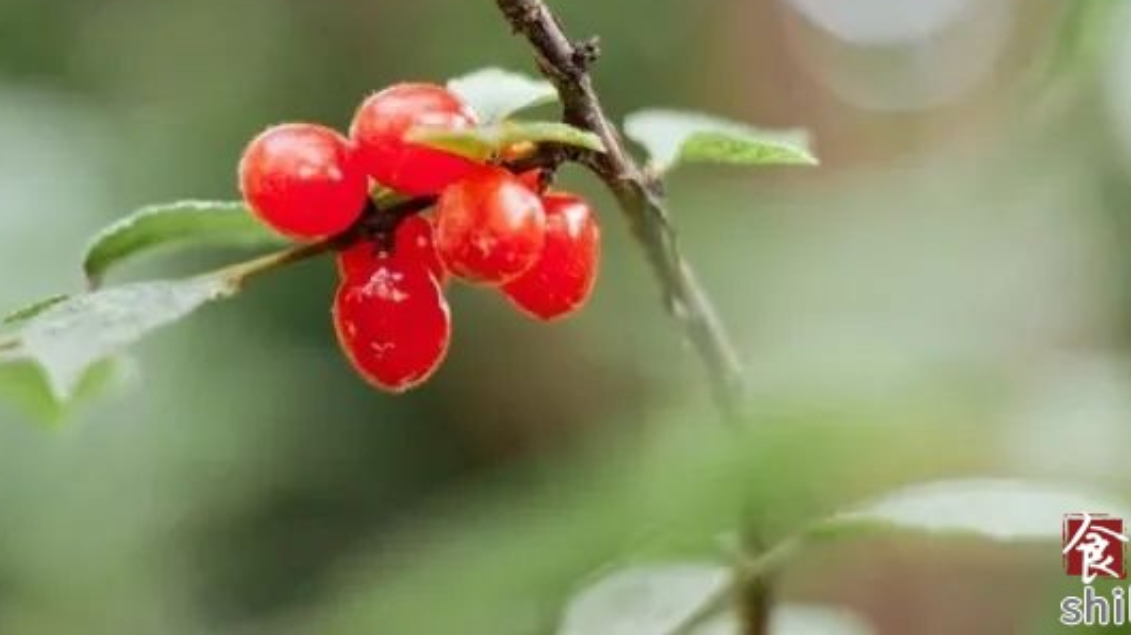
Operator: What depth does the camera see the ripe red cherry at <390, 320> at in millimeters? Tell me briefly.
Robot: The depth is 229 millimetres.
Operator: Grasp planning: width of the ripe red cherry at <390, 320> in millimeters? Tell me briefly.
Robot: I'd put it at 9 millimetres.
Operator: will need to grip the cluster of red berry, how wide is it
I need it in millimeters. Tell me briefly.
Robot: Something like 29 millimetres.
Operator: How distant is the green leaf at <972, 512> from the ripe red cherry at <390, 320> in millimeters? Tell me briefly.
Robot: 56 millimetres or so.
